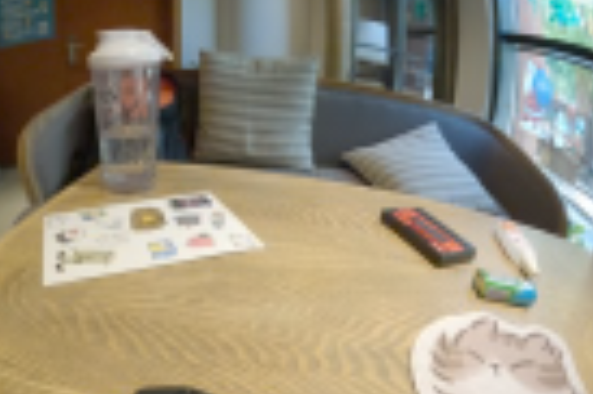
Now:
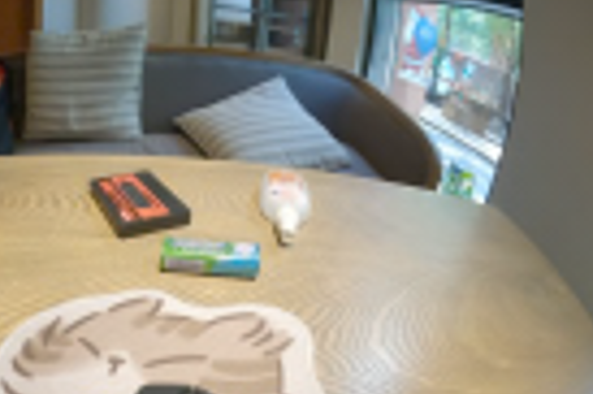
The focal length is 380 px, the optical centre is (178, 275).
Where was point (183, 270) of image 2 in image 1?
[495, 299]
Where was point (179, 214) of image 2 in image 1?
[469, 250]
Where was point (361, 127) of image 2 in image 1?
[501, 177]
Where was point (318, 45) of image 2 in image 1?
[447, 90]
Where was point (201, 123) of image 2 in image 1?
[372, 162]
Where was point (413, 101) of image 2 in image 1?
[535, 154]
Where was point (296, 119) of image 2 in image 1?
[452, 166]
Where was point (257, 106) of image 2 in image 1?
[419, 149]
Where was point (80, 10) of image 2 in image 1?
[219, 35]
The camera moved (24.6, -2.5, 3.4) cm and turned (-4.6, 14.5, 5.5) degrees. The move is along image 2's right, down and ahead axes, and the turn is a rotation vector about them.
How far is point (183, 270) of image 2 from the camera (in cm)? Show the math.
In image 1: (495, 299)
Lens distortion: too large to triangulate
Estimated depth ≈ 33.2 cm
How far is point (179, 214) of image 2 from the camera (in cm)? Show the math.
In image 1: (469, 250)
Lens distortion: too large to triangulate
Estimated depth ≈ 39.0 cm
